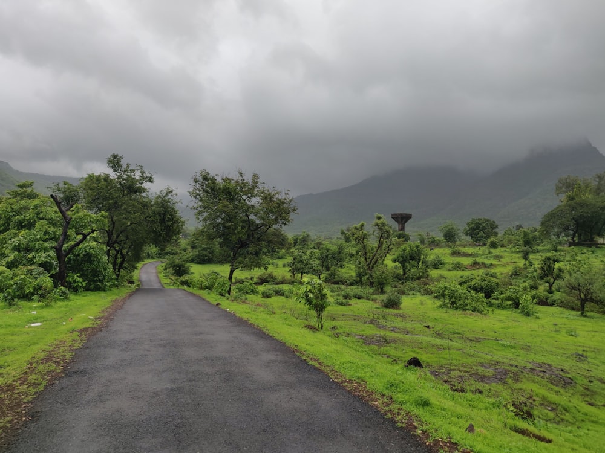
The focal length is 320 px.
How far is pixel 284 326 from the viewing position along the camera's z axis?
17438 millimetres

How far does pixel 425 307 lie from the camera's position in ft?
116

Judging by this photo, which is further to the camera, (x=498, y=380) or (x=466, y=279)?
(x=466, y=279)

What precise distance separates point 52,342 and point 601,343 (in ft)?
105

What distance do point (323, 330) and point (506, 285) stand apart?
37183 millimetres

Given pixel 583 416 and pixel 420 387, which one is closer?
pixel 420 387

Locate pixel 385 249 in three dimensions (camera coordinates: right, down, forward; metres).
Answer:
(13.87, 3.88, 53.22)

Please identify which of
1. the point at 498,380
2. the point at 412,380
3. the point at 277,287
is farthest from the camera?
the point at 277,287

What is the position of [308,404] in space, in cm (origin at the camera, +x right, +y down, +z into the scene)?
(14, 427, 764)

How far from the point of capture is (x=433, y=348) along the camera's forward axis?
16.8 meters

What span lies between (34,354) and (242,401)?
7967mm

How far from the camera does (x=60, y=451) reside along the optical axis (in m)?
5.48

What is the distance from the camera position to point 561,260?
54.5 meters

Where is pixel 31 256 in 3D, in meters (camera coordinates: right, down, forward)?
(-21.73, 2.40, 25.62)

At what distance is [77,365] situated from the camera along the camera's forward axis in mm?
9695

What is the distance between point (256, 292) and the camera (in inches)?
1566

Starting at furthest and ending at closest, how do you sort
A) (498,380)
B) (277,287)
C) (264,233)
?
(277,287) > (264,233) > (498,380)

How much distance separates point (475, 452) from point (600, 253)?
8076cm

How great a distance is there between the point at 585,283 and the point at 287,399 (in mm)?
38321

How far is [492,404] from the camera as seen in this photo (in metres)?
9.97

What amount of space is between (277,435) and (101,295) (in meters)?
29.1

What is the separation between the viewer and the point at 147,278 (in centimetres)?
6888
